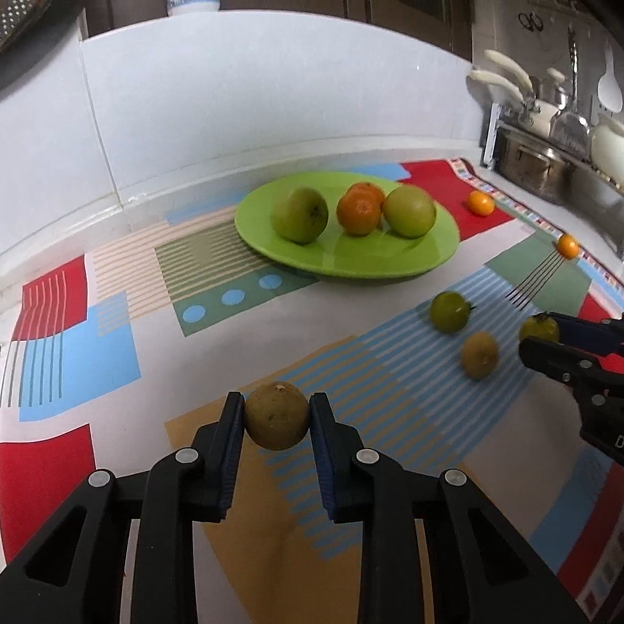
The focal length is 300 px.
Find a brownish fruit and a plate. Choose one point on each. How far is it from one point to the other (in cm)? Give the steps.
Brownish fruit: at (275, 408), depth ≈ 10.1 cm
Plate: at (379, 254), depth ≈ 23.4 cm
Offset in the image plane ≈ 12.5 cm
Depth offset = 23.4 − 10.1 = 13.3 cm
Total distance = √(offset in the image plane² + depth offset²) = √(12.5² + 13.3²) = 18.3 cm
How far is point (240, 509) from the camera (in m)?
0.118
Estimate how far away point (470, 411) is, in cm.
13.8
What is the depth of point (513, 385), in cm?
14.3
